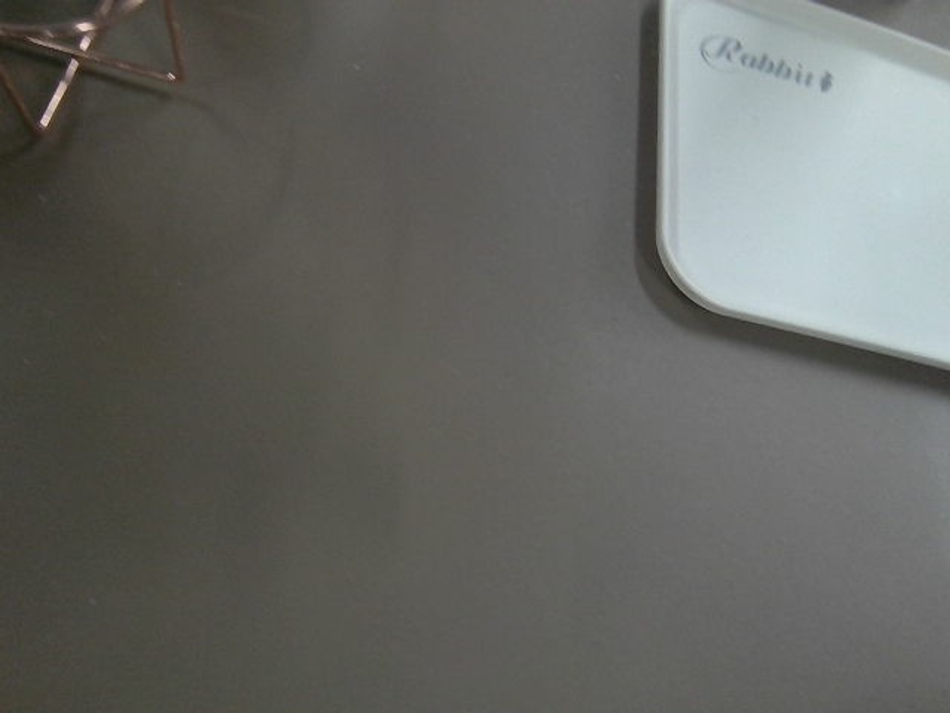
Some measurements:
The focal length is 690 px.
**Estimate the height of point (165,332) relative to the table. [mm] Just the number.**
0

